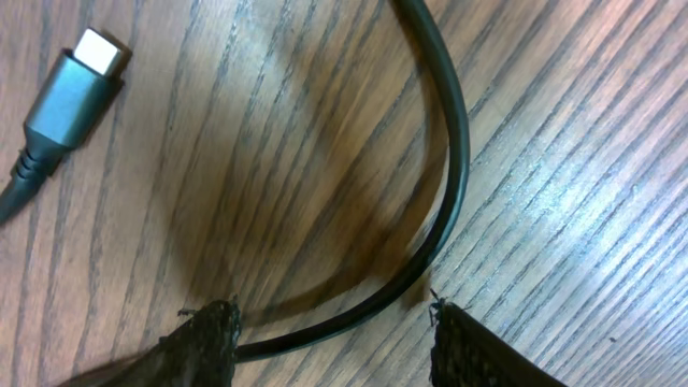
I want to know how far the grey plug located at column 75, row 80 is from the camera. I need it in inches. Along the camera's viewing axis, the grey plug located at column 75, row 80 is 3.1 inches out.
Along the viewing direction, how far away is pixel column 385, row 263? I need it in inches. Seen from the camera, pixel column 385, row 263 lies at a depth of 3.9 inches.
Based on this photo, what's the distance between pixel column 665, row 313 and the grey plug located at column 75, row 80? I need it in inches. Pixel column 665, row 313 and the grey plug located at column 75, row 80 are 6.8 inches apart.
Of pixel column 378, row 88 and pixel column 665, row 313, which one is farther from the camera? Of pixel column 665, row 313 and pixel column 378, row 88, the more remote from the camera is pixel column 665, row 313.
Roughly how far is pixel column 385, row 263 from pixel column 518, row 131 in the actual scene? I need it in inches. The distance of pixel column 385, row 263 from pixel column 518, row 131 is about 2.0 inches.
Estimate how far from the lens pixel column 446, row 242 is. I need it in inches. The range from the camera to pixel column 446, row 242 is 3.9 inches.
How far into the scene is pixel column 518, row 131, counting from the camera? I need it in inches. The distance from the camera to pixel column 518, row 131 is 3.4 inches.
